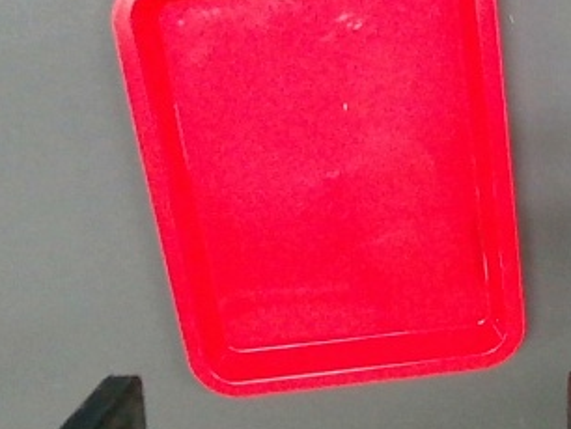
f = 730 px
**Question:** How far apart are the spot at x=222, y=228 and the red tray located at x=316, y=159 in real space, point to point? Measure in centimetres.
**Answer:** 9.3

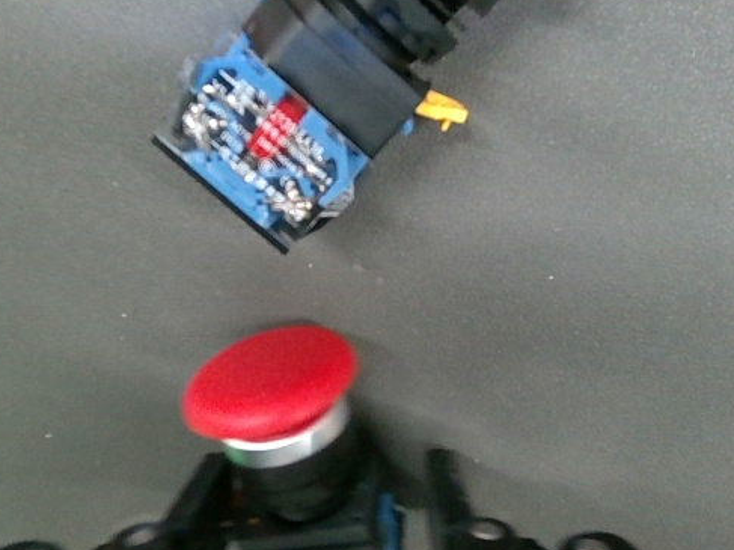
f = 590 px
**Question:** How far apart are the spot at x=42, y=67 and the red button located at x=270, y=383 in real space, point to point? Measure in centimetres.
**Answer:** 8.8

